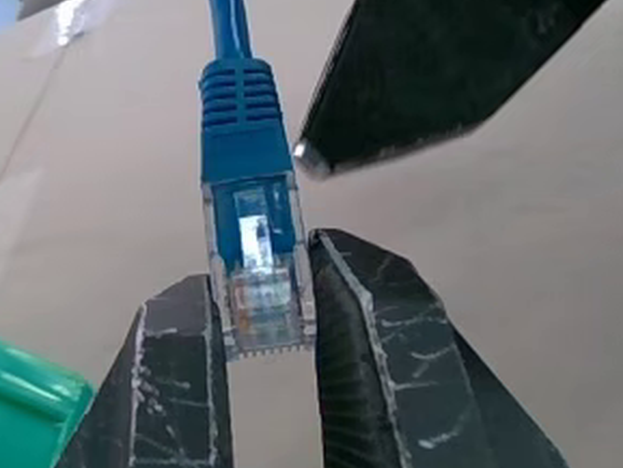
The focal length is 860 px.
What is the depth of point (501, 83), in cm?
14.0
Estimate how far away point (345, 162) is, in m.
0.135
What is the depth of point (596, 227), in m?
0.225
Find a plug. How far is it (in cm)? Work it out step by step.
Location: (257, 240)
Opposite edges: (205, 212), (299, 200)
Size in pixels = √((299 - 205)² + (212 - 200)²) = 95 px
Actual size ≈ 1.2 cm
Distance = focal length × actual size / size in pixels = 860 × 1.2 / 95 = 10.9 cm
